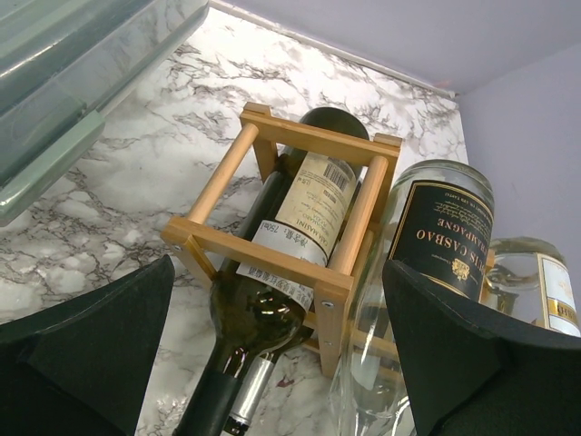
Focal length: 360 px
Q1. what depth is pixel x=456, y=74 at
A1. approx. 78.0 centimetres

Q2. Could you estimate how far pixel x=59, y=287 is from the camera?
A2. approx. 32.0 centimetres

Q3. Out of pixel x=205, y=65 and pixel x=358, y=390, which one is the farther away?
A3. pixel x=205, y=65

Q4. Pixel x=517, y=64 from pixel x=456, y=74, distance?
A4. approx. 13.1 centimetres

